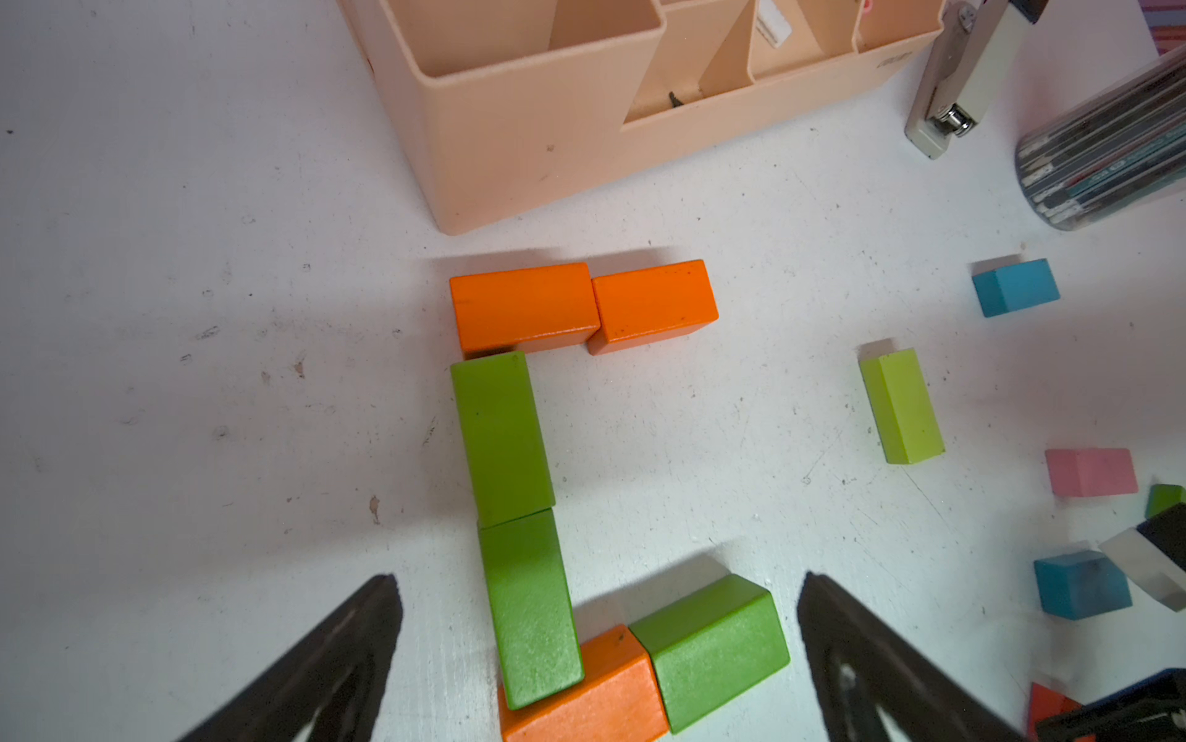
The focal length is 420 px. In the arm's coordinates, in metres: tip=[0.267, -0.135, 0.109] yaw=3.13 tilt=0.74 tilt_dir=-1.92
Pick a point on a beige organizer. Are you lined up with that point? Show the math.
Beige organizer: at (512, 147)
Going straight down, the gripper lands at: (543, 547)
Gap right in the picture: about -0.020 m
Gap up in the picture: about 0.133 m
Picture right, in the arm's axes = (cos(yaw), sin(yaw)) = (cos(3.13), sin(3.13)) = (-1.000, 0.012)
Picture up, in the arm's axes = (-sin(yaw), cos(yaw)) = (-0.012, -1.000)
Move = gap right * picture right + gap up * picture up = -0.020 * (-1.000, 0.012) + 0.133 * (-0.012, -1.000) = (0.018, -0.133) m
Goal = tip + move = (0.267, -0.135) + (0.018, -0.133) = (0.285, -0.268) m
Distance to move = sqrt(0.018^2 + (-0.133)^2) = 0.134 m
Lined up (within 0.02 m)? 0.134 >= 0.02, so no
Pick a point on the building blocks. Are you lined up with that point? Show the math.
Building blocks: at (500, 438)
Going straight down, the gripper lands at: (543, 547)
Gap right in the picture: about -0.017 m
Gap up in the picture: about 0.038 m
Picture right, in the arm's axes = (cos(yaw), sin(yaw)) = (cos(3.13), sin(3.13)) = (-1.000, 0.012)
Picture up, in the arm's axes = (-sin(yaw), cos(yaw)) = (-0.012, -1.000)
Move = gap right * picture right + gap up * picture up = -0.017 * (-1.000, 0.012) + 0.038 * (-0.012, -1.000) = (0.017, -0.038) m
Goal = tip + move = (0.267, -0.135) + (0.017, -0.038) = (0.284, -0.173) m
Distance to move = sqrt(0.017^2 + (-0.038)^2) = 0.042 m
Lined up (within 0.02 m)? 0.042 >= 0.02, so no
